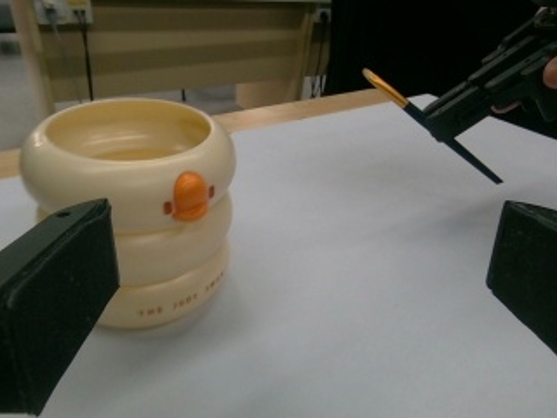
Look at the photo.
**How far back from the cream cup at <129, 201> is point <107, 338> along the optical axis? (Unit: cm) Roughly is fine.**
about 4 cm

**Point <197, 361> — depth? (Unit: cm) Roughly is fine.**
about 20 cm

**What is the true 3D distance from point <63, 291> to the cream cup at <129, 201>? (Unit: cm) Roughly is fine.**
about 9 cm

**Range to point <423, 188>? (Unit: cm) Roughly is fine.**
about 38 cm

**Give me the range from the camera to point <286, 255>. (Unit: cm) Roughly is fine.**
about 27 cm

